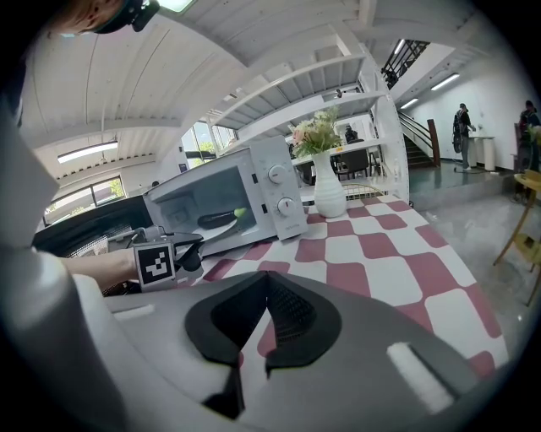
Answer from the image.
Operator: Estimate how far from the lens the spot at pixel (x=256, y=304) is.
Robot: It's 0.09 meters away.
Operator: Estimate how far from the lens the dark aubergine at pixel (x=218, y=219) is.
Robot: It's 0.35 meters away.
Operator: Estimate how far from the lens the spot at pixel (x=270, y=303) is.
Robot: It's 0.10 meters away.
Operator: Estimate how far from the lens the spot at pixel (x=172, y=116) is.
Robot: It's 1.95 meters away.
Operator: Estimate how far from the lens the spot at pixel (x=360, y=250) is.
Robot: It's 0.21 meters away.
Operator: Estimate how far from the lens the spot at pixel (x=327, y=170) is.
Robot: It's 0.35 meters away.
